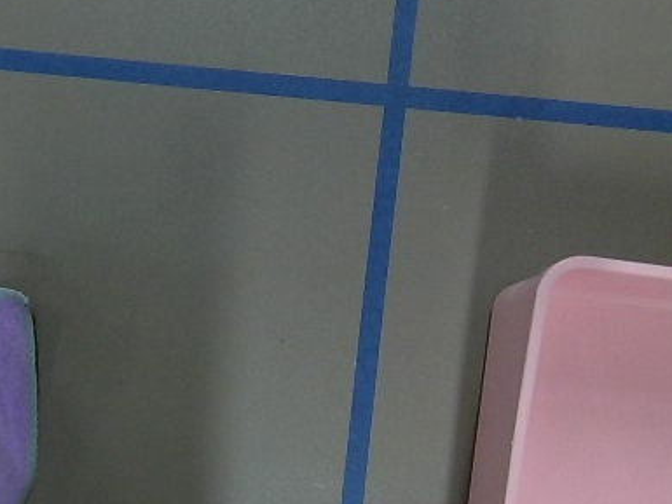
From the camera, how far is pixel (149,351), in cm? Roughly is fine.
37

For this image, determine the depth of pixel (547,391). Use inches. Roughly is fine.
15

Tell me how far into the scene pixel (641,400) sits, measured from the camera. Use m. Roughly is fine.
0.37

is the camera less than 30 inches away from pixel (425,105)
Yes

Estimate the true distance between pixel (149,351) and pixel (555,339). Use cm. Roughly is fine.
19

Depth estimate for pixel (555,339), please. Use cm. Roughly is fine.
37

